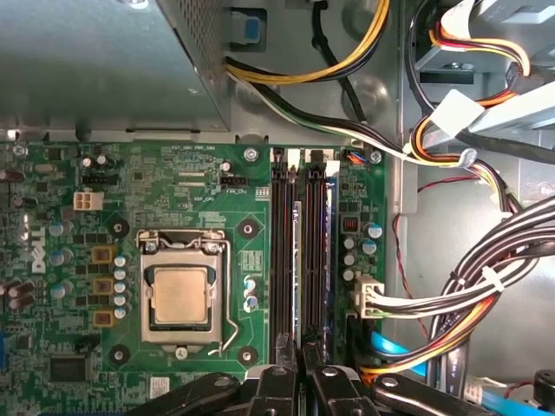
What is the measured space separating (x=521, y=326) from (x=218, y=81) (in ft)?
0.823

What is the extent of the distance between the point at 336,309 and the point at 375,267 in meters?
0.034

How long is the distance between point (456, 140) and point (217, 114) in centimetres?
11.0

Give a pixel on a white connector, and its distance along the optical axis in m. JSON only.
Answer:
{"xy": [365, 295], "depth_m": 0.182}

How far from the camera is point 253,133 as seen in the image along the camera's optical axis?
0.211m

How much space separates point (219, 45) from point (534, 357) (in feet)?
0.922

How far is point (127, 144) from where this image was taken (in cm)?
19.9

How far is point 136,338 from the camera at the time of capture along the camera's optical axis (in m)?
0.202

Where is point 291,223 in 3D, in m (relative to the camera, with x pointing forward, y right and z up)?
(0.191, 0.009, -0.006)

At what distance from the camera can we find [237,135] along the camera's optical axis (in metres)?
0.210

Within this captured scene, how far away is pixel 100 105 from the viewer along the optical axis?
0.155 m

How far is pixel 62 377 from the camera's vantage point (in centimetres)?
19.9

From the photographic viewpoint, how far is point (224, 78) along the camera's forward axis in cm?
18.1

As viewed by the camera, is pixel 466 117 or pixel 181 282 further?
pixel 181 282

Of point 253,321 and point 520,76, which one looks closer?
point 520,76

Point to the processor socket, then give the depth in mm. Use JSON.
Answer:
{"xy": [179, 295], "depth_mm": 196}

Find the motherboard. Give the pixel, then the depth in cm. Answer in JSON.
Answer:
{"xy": [173, 200], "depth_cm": 20.0}

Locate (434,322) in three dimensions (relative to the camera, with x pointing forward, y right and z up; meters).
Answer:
(0.165, 0.077, -0.053)

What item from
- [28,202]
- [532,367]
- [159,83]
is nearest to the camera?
[159,83]

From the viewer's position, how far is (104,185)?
199 millimetres
